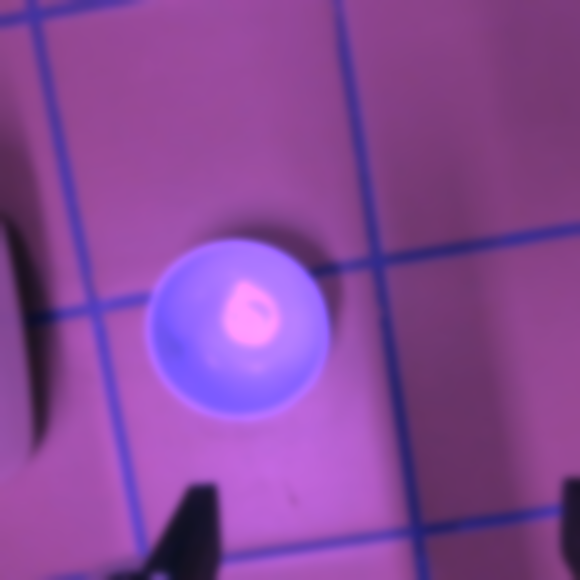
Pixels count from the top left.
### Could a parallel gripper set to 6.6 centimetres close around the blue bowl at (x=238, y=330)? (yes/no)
No

